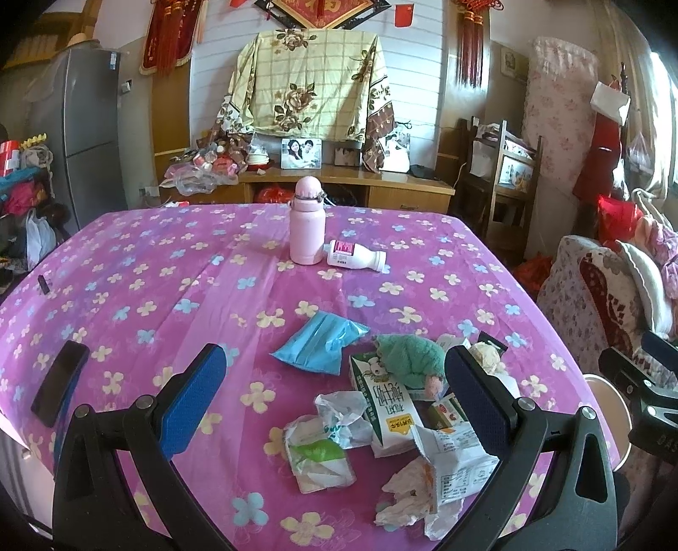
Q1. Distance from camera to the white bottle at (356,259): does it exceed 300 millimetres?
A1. Yes.

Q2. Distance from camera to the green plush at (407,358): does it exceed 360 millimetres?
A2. No.

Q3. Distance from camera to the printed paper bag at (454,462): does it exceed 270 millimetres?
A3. No.

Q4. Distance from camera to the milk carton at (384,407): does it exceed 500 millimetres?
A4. No.

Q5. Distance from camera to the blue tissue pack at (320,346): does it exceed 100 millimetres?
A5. Yes.

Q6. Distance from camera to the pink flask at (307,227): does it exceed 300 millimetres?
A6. Yes.

